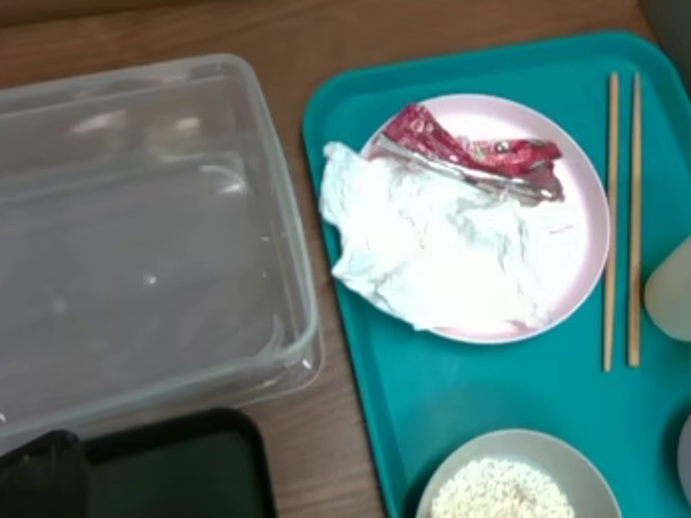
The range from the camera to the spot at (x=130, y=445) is 40 cm.
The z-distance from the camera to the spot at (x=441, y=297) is 43 cm.
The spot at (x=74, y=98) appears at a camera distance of 38 cm.
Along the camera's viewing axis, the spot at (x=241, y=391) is 39 cm out.
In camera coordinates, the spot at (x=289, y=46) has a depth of 51 cm.
